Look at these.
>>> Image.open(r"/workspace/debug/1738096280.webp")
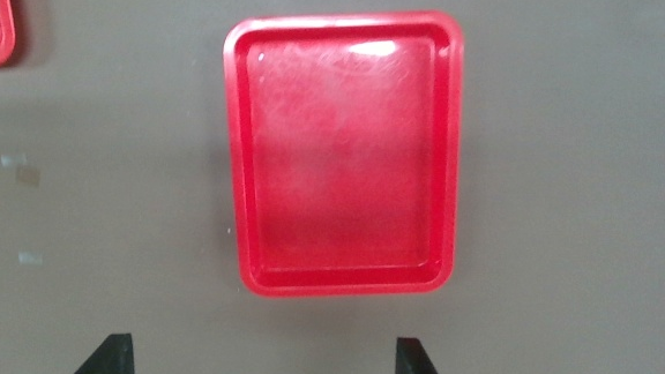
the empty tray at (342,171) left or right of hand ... right
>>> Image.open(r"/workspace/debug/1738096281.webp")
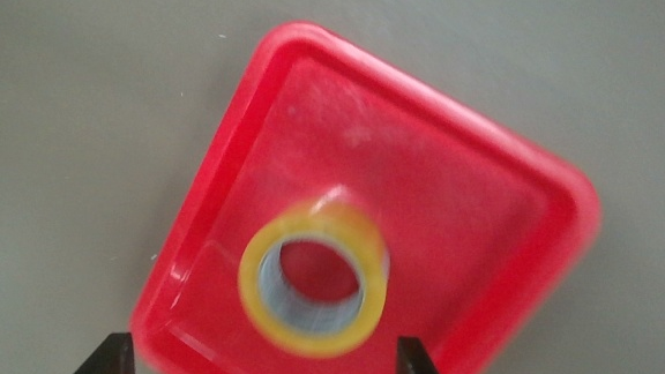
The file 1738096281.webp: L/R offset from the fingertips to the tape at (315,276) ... 28 mm right
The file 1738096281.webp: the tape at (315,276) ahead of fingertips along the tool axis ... 216 mm
